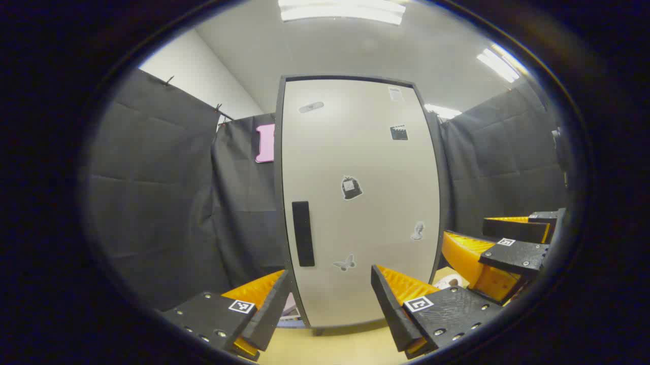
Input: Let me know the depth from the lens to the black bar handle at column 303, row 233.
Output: 314 mm
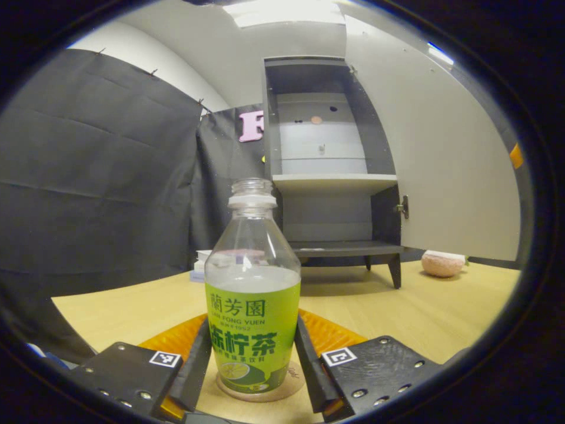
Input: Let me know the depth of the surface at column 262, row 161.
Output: 1194 mm
